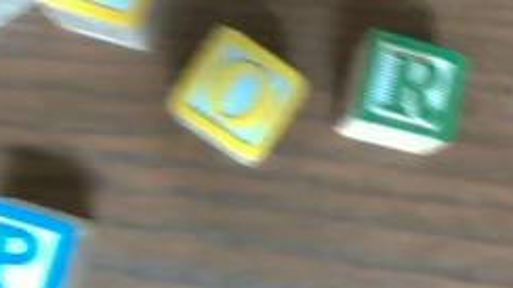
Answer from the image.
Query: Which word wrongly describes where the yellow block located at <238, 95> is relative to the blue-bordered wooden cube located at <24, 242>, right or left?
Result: left
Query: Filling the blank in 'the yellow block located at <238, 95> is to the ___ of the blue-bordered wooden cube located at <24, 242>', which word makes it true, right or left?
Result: right
